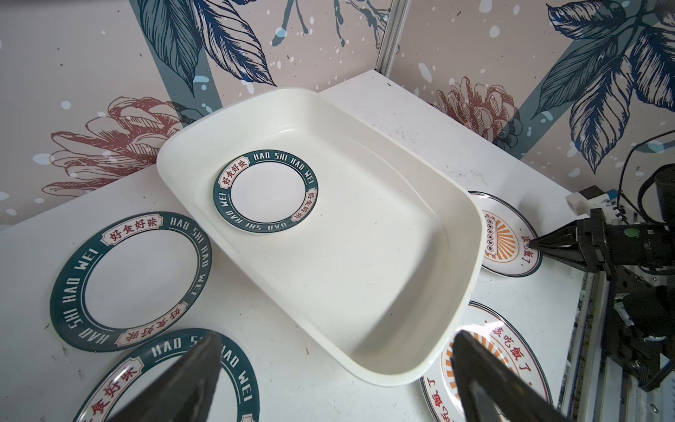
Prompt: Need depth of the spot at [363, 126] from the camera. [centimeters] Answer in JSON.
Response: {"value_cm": 46.0}

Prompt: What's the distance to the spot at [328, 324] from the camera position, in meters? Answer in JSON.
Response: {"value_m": 0.332}

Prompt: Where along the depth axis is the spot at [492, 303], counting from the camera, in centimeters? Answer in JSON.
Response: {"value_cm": 39.0}

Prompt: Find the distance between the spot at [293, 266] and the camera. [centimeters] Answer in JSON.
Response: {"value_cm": 36.9}

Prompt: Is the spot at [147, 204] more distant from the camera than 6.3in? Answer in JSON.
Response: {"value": true}

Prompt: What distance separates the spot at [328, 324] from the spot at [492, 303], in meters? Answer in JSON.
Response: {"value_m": 0.274}

